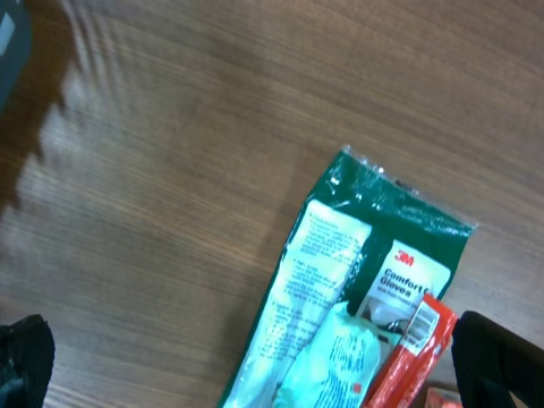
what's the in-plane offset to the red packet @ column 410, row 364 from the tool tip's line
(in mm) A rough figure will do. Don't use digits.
Right by ninety-eight millimetres, then down by one hundred twenty-six millimetres.
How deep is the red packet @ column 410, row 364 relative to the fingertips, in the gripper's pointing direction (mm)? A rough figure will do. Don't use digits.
Ninety-eight millimetres.
